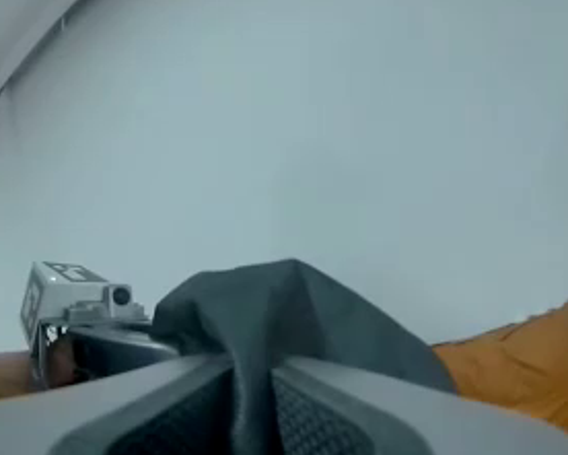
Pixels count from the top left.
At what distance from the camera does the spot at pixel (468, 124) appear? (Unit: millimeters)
788 mm.
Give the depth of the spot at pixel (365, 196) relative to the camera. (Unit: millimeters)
887 mm.
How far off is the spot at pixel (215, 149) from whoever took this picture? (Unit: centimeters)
102.4 cm.
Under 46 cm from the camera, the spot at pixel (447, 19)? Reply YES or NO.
NO.
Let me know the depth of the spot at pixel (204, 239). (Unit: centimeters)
105.4 cm.
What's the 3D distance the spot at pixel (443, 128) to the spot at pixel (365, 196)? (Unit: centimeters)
29.3 cm.
